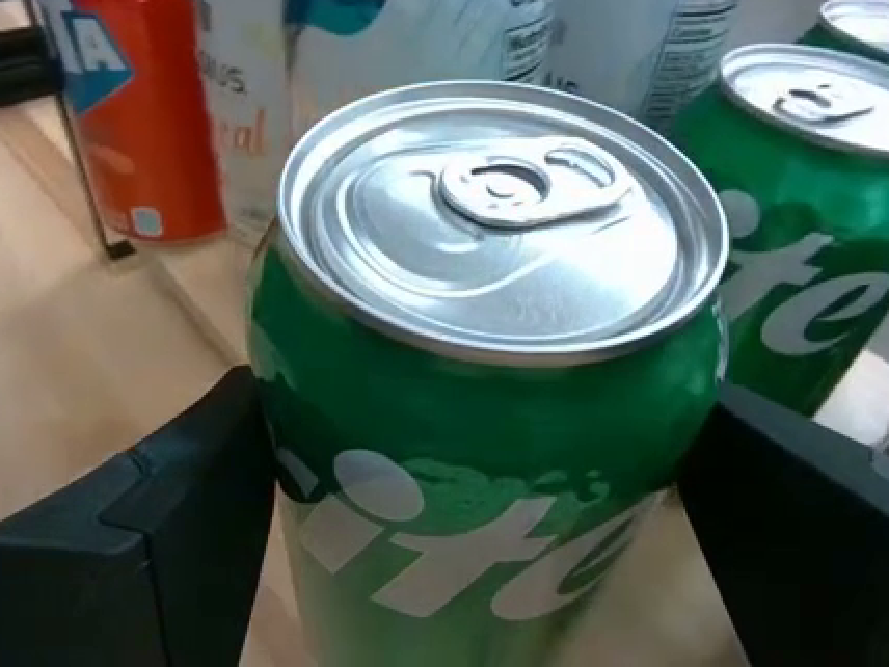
**Question:** To decrease the gap between the silver-white can at pixel (418, 1) and the green Sprite can at pixel (823, 138) by moving only the silver-white can at pixel (418, 1), do I sweep it left or right in the image?
**Answer:** Right.

**Question:** Turning the photo 90 degrees so its left edge becomes the bottom, would the green Sprite can at pixel (823, 138) be above or below the gripper?
**Answer:** Above.

